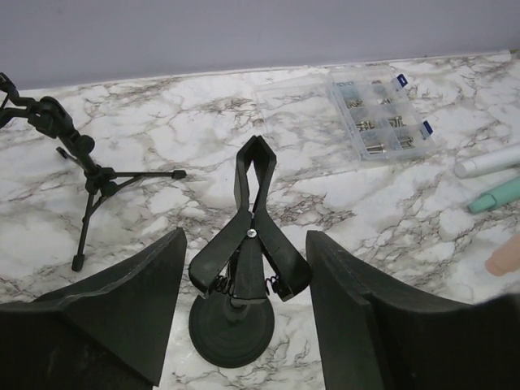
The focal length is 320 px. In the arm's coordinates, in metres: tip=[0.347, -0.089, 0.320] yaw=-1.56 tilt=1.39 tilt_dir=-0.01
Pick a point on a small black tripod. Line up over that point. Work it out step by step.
Small black tripod: pixel (81, 162)
Going straight down, the gripper lands at: (248, 239)
Offset right in the picture: about -0.185 m
Offset up in the picture: about 0.166 m
Picture right, in the arm's axes = (cos(yaw), sin(yaw)) = (cos(-1.56), sin(-1.56)) = (0.011, -1.000)
Picture up, in the arm's axes = (-sin(yaw), cos(yaw)) = (1.000, 0.011)
Move = offset right * picture right + offset up * picture up = -0.185 * (0.011, -1.000) + 0.166 * (1.000, 0.011) = (0.164, 0.187) m
New position = tip + move = (0.347, -0.089) + (0.164, 0.187) = (0.511, 0.098) m
Distance to move = sqrt(0.164^2 + 0.187^2) = 0.249 m
Lined up to begin with (within 0.02 m)? 0.249 >= 0.02, so no
